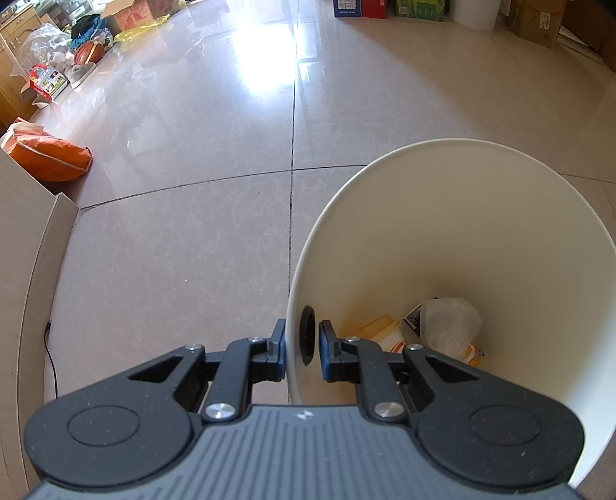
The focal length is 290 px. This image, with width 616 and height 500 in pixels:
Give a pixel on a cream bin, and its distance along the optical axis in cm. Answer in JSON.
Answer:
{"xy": [481, 215], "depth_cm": 20.1}

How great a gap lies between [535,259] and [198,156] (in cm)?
60.0

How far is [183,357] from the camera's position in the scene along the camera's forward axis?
3.43 inches

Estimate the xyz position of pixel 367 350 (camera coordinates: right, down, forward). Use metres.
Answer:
(0.021, 0.032, 0.100)

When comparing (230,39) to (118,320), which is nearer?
(118,320)

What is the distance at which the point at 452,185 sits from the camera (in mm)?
187

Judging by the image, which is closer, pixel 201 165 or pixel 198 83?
pixel 201 165

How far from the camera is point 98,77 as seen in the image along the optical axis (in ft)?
3.27

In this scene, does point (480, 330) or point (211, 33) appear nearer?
point (480, 330)

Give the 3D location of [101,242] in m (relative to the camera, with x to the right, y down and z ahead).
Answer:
(-0.437, -0.036, 0.513)

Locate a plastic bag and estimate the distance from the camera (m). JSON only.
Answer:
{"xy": [448, 325], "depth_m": 0.274}

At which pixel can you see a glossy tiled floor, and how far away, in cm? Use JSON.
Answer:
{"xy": [185, 246], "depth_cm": 47.6}

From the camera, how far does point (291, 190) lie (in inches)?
19.47

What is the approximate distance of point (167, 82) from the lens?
754 mm

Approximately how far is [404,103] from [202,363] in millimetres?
658

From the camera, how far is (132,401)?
0.194ft

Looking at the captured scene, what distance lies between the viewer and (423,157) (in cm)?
17.0

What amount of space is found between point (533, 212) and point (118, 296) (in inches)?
23.46

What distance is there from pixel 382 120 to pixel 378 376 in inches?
22.80

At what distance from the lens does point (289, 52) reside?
71.6 centimetres
